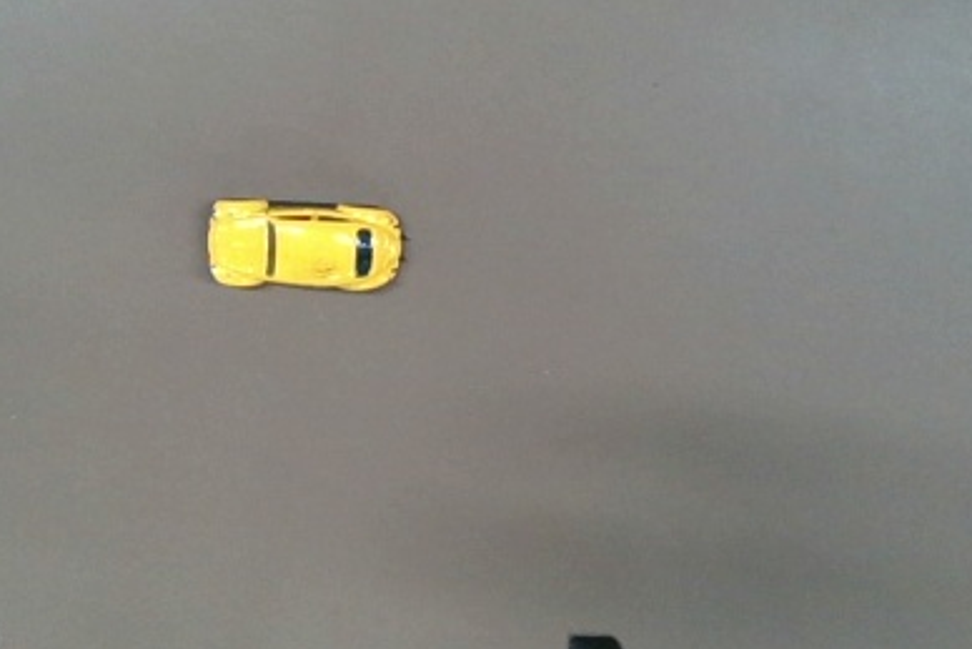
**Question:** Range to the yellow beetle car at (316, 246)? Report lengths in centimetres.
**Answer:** The depth is 51.8 centimetres.

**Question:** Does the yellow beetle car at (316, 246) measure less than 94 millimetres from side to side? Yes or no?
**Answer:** Yes.

